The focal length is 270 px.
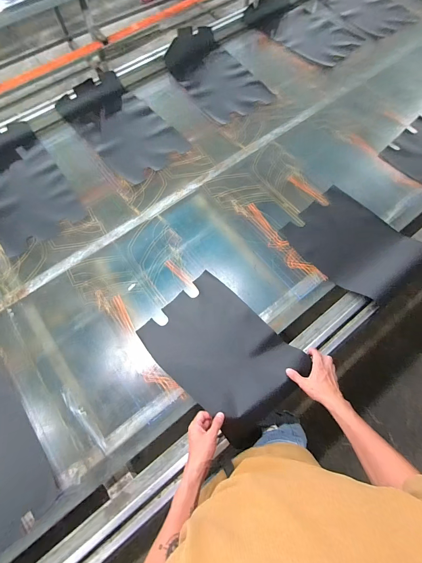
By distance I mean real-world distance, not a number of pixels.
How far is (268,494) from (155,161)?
1.087 metres

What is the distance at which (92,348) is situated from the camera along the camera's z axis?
31.94 inches

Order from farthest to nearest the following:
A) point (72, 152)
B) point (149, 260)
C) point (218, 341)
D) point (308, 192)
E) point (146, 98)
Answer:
point (146, 98) > point (72, 152) > point (308, 192) > point (149, 260) > point (218, 341)

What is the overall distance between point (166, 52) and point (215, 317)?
4.331 feet

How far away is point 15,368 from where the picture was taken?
2.564 feet

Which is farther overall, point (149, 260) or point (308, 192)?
point (308, 192)

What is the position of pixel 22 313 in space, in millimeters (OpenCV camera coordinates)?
(-595, 101, 853)

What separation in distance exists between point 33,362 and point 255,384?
644 millimetres

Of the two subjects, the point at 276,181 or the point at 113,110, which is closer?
the point at 276,181

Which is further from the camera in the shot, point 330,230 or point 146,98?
point 146,98

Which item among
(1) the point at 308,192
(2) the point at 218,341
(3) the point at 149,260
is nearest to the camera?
(2) the point at 218,341

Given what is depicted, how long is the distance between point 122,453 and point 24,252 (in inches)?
28.63

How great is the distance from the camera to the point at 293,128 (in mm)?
1127

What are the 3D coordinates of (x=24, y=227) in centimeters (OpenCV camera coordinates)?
(-66.7, -19.2, 96.4)

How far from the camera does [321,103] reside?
1.219 m

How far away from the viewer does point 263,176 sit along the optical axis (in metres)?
1.050

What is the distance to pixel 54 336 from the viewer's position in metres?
0.832

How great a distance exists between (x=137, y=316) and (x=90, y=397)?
254 mm

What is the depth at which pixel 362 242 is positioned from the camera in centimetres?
93.3

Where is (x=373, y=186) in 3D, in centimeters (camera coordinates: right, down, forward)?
(64.8, -37.9, 107.8)

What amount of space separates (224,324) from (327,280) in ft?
1.229

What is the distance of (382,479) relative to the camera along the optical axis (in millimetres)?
469

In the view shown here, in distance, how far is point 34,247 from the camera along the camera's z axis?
940 mm
